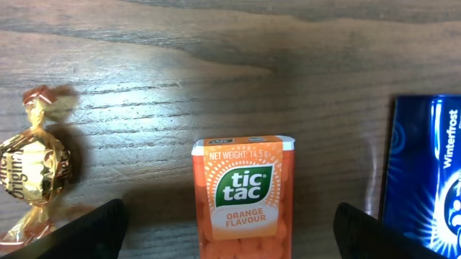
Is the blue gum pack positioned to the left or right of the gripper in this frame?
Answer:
right
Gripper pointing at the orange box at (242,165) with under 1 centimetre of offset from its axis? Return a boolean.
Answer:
false
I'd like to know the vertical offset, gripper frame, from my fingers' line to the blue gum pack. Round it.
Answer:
up: 1 centimetre
